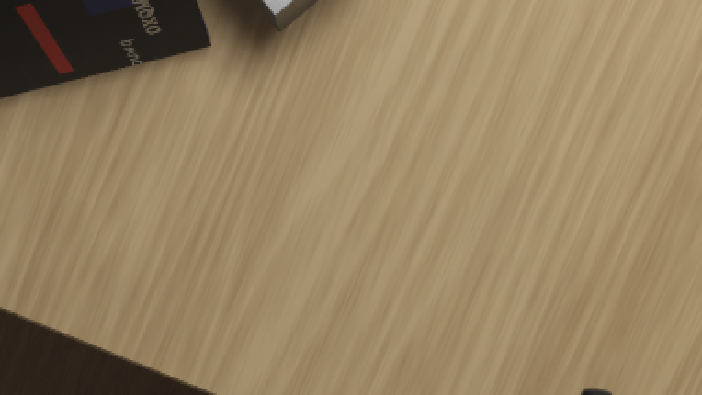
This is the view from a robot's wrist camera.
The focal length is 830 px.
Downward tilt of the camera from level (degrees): 88
